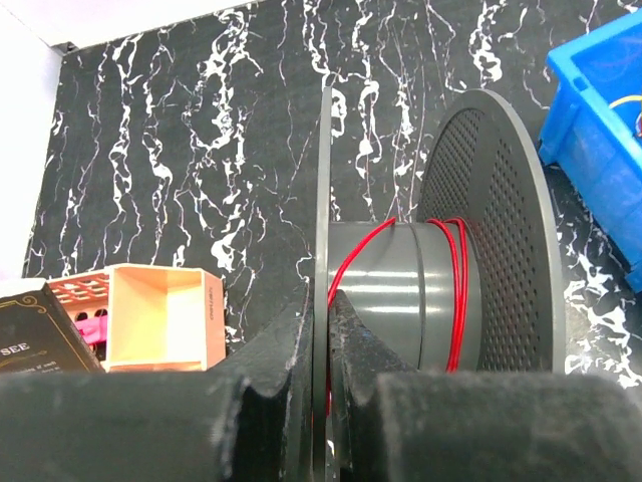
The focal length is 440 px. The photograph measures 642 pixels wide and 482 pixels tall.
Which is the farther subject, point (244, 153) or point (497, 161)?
point (244, 153)

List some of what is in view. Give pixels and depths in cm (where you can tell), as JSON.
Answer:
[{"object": "red cable", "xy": [458, 291]}, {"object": "orange compartment box", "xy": [161, 316], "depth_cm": 43.5}, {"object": "grey spool", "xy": [392, 291], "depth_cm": 16.5}]

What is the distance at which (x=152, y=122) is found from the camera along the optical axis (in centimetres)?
55.3

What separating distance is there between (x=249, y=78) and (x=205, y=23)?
129 mm

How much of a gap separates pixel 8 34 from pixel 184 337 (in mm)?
506

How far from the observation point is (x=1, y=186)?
1.815ft

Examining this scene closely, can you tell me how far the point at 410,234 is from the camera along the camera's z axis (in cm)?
18.2

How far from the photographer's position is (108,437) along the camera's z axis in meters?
0.03

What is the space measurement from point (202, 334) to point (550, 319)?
326 millimetres

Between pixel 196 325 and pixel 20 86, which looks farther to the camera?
pixel 20 86

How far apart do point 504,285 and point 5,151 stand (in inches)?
25.53

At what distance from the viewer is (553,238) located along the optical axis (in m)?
0.12

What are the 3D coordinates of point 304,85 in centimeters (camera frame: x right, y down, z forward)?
(-1.9, -18.2, 51.2)

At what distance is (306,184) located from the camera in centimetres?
46.7

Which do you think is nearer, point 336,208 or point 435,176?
point 435,176

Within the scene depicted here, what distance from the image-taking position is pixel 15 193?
0.56 meters

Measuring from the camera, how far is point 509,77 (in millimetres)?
450

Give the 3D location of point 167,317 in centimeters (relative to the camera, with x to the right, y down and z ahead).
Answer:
(-15.6, 7.8, 44.2)
